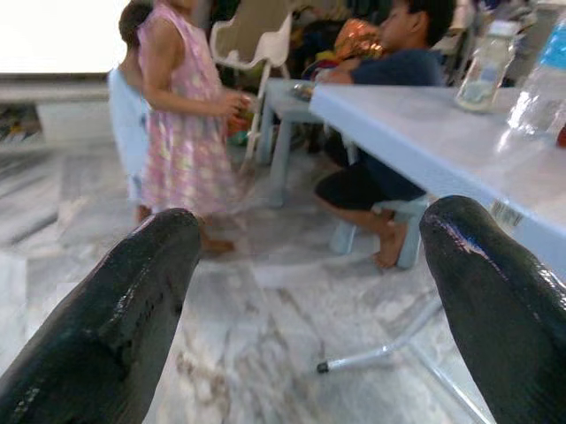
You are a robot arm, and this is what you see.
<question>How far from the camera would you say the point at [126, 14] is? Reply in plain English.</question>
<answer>40.4 in from the camera.</answer>
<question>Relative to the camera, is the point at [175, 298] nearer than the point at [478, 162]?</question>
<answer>yes</answer>
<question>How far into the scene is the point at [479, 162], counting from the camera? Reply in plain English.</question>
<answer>Maybe 17.1 in.</answer>
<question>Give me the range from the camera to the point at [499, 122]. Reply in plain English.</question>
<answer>It's 23.5 in away.</answer>
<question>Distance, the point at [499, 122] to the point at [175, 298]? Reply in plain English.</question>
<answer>Straight line: 26.0 in.</answer>
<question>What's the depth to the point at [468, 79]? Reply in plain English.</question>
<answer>It's roughly 24.7 in from the lens.</answer>
